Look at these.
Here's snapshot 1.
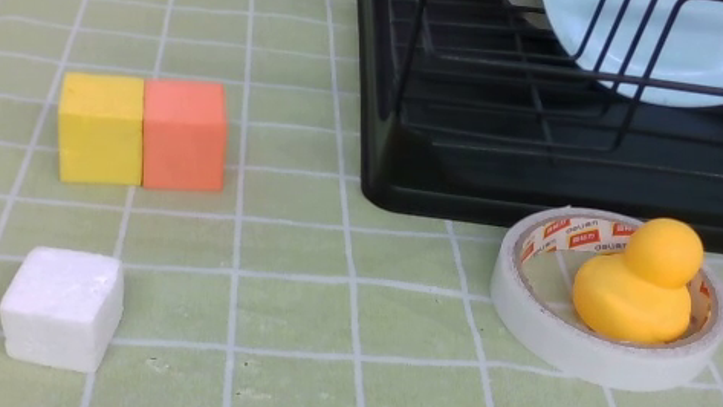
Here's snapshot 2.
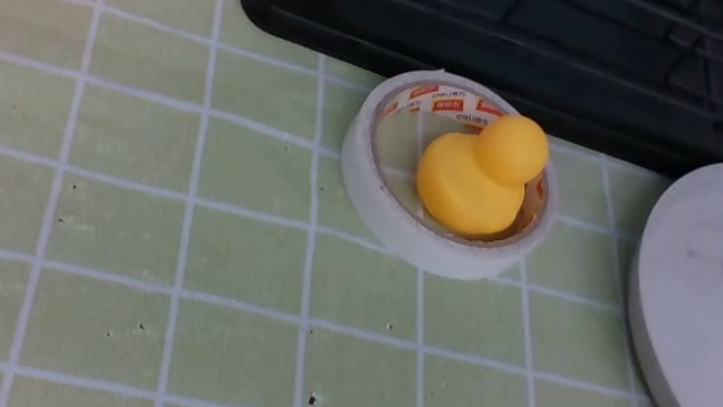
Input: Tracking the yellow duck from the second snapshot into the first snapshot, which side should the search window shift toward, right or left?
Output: right
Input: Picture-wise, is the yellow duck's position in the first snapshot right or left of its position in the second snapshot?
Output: right
